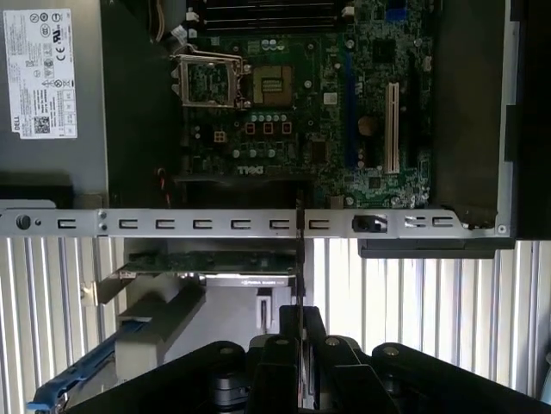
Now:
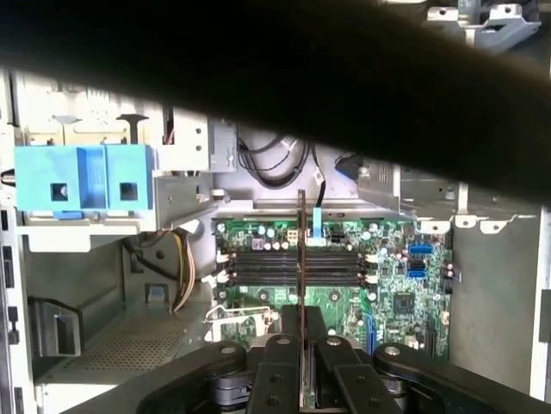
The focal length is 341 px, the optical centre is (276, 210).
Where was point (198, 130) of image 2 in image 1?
out of view
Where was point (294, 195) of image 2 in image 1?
out of view
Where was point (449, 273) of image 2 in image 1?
[431, 8]
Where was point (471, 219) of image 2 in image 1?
out of view
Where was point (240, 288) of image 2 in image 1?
[211, 40]
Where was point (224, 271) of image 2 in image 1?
[192, 9]
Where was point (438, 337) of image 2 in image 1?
[421, 89]
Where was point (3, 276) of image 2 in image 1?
out of view
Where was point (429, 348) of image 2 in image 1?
[411, 100]
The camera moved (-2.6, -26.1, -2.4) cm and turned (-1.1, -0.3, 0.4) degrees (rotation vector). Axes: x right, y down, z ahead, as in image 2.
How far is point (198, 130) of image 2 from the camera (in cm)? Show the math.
Same point in image 1: out of view, so can't triangulate
Estimated depth ~ 20.2 cm
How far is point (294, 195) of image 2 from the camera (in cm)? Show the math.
Same point in image 1: out of view, so can't triangulate
Estimated depth ~ 36.3 cm
